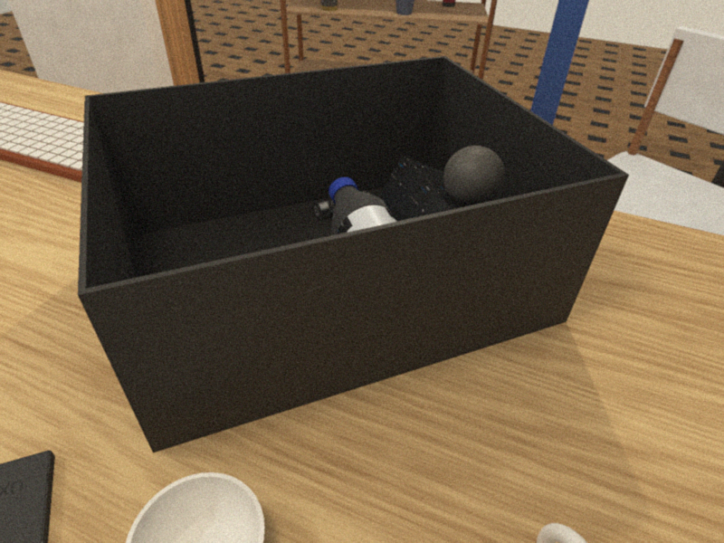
**How much distance lies between the ball seen at (x=474, y=176) and the spot at (x=57, y=42), point to point?**
158.8 cm

**How much distance separates the camera from the spot at (x=374, y=270)?**
35.5 cm

**what's the real distance the spot at (x=374, y=270) to the spot at (x=433, y=157)**
37.1 cm

**When you look at this picture and think about how far things are from the camera, which would you say is nearer, the spot at (x=201, y=222) or the ball seen at (x=474, y=176)?**
the ball seen at (x=474, y=176)

